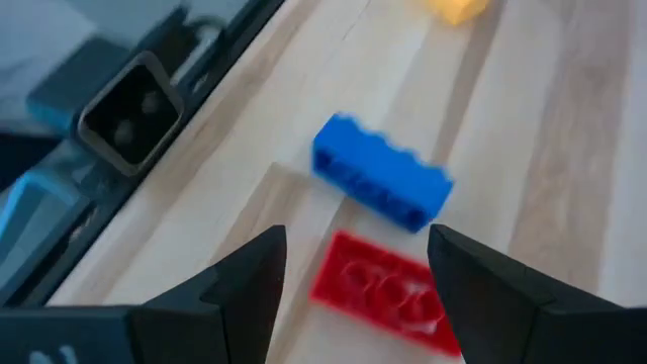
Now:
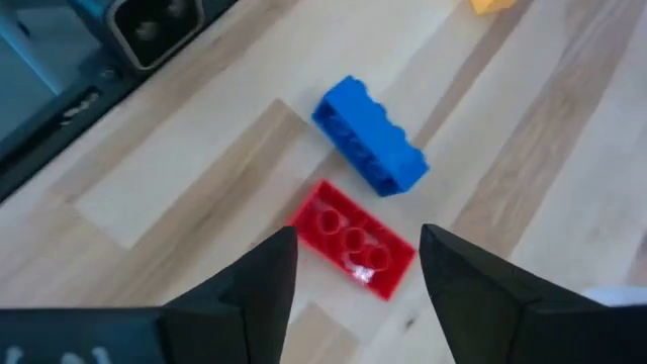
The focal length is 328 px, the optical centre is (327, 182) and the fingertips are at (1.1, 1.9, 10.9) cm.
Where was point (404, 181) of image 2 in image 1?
[431, 207]
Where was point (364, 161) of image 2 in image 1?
[381, 199]
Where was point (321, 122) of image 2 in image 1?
[324, 171]
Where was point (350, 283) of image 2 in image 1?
[407, 345]
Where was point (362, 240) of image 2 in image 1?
[403, 288]
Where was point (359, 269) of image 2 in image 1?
[411, 324]
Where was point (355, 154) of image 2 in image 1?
[368, 194]
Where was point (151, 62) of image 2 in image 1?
[141, 161]
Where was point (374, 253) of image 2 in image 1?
[423, 300]
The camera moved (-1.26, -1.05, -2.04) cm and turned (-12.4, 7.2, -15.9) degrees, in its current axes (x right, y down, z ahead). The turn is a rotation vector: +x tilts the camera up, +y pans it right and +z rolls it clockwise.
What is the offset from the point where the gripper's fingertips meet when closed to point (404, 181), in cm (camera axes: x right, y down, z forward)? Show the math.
Match in image 1: (431, 207)
Lens distortion: small
Corrected for the turn = (431, 207) rotated by (12.4, -7.2, 15.9) degrees = (387, 158)
Shift in y = 158 - 181 = -23 px
Pixels from centre = 158 - 182 = -24 px
Depth = (focal length * move down - pixels from centre * move ahead) / shift = (328 * (-1.05) - (-24) * (-2.04)) / (-23) = (-344.4 - 48.96) / (-23) = -393.36 / (-23) = 17.1 cm
Right of the camera = (x - centre x) * depth / focal length = (404 - 327) * 17.1 / 328 = 4.0 cm
Down from the camera = (y - centre y) * depth / focal length = (181 - 182) * 17.1 / 328 = -0.1 cm
Offset = (right, down, depth) - fingertips = (4.0, -0.1, 17.1) - (1.1, 1.9, 10.9) = (2.9, -2.0, 6.2) cm
Between the fingers? no
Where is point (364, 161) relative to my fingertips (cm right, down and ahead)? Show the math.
Match in image 1: (381, 199)
Lens distortion: small
Corrected for the turn = (381, 199) rotated by (12.4, -7.2, 15.9) degrees = (343, 137)
Shift in y = 137 - 161 = -24 px
Pixels from centre = 137 - 182 = -45 px
Depth = (focal length * move down - pixels from centre * move ahead) / shift = (328 * (-1.05) - (-45) * (-2.04)) / (-24) = (-344.4 - 91.8) / (-24) = -436.2 / (-24) = 18.2 cm
Right of the camera = (x - centre x) * depth / focal length = (364 - 327) * 18.2 / 328 = 2.1 cm
Down from the camera = (y - centre y) * depth / focal length = (161 - 182) * 18.2 / 328 = -1.2 cm
Offset = (right, down, depth) - fingertips = (2.1, -1.2, 18.2) - (1.1, 1.9, 10.9) = (1.0, -3.1, 7.3) cm
Between the fingers? no
